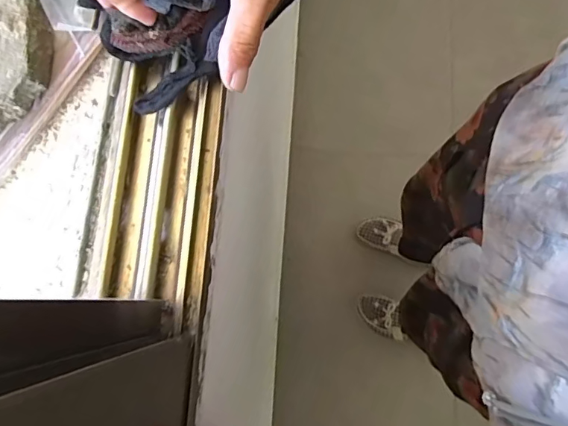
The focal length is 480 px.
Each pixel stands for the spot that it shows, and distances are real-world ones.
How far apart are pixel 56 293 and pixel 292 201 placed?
1.015 meters

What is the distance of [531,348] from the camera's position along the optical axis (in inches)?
11.63

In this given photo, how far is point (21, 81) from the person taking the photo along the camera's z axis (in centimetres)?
30.2

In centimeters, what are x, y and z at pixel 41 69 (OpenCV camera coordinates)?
(-16.2, -9.6, 31.5)

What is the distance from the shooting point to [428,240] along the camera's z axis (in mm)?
1012

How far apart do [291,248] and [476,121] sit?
0.791 m

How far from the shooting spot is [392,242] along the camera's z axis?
1.268 meters

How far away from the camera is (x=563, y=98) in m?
0.361

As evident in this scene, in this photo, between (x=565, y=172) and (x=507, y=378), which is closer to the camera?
(x=565, y=172)

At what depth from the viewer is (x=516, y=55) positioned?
1.402 metres

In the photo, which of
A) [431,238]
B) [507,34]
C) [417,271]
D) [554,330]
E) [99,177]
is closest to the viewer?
[554,330]

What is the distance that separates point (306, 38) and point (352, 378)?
982mm

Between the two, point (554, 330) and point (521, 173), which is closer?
point (554, 330)

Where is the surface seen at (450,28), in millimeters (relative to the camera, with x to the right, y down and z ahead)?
(508, -562, 1448)

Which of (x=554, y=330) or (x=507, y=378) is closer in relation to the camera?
(x=554, y=330)

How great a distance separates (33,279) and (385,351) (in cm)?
116.7

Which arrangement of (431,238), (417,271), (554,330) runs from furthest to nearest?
1. (417,271)
2. (431,238)
3. (554,330)

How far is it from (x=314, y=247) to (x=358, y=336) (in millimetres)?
268

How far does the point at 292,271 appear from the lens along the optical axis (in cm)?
129.9

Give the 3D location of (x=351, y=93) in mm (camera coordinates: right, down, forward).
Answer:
(207, -367, 1466)

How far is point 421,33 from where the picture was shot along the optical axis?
1.458m

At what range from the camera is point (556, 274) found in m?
0.296

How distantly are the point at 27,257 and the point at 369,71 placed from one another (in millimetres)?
1310
